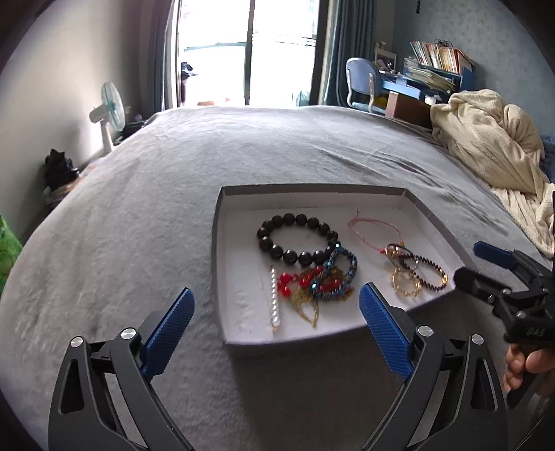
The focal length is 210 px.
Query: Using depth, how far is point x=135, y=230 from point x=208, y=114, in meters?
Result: 0.66 meters
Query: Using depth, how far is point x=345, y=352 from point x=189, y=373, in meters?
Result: 0.12 meters
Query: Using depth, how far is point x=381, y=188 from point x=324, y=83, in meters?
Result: 2.30 meters
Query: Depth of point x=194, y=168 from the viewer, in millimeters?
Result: 354 millimeters
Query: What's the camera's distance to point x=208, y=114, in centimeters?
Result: 70 centimeters
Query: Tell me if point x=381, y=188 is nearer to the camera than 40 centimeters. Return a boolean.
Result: true
